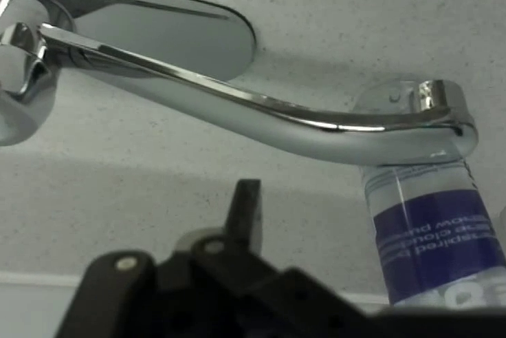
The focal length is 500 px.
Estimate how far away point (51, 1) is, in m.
0.281
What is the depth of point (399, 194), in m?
0.336
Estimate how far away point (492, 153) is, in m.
0.448
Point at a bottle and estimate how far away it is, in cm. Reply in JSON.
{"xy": [440, 252], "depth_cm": 31.1}
